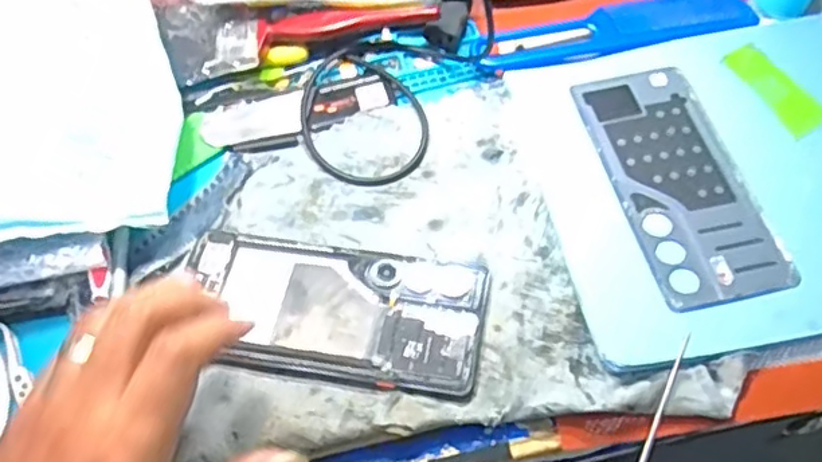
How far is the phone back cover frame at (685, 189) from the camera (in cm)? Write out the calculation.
Edge pixels: (626, 75), (738, 300)
True size across the line of sight ≈ 14.1 cm
Apparent size = √((738 - 626)² + (300 - 75)²) = 251 px
Focal length ≈ 760 px
Depth = focal length × true size / apparent size = 760 × 14.1 / 251 = 42.7 cm
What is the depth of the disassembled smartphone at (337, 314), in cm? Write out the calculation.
Edge pixels: (186, 266), (486, 310)
True size across the line of sight ≈ 15.8 cm
Apparent size = √((486 - 186)² + (310 - 266)²) = 303 px
Depth = focal length × true size / apparent size = 760 × 15.8 / 303 = 39.6 cm
